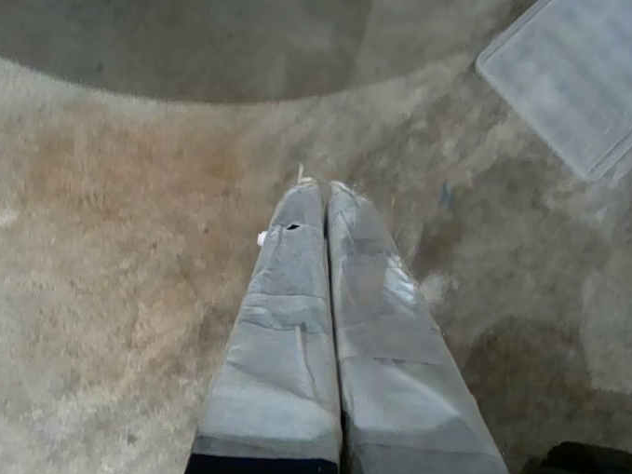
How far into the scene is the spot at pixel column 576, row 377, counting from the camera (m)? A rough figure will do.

Roughly 0.65 metres.

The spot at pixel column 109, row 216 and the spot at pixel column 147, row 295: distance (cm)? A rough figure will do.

~9 centimetres

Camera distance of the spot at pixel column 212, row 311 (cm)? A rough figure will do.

Roughly 60 centimetres from the viewpoint.

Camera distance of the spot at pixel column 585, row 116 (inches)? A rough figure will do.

Roughly 27 inches.

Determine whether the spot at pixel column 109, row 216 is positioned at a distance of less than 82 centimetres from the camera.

yes

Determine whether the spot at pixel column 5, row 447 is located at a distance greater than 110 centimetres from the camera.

no

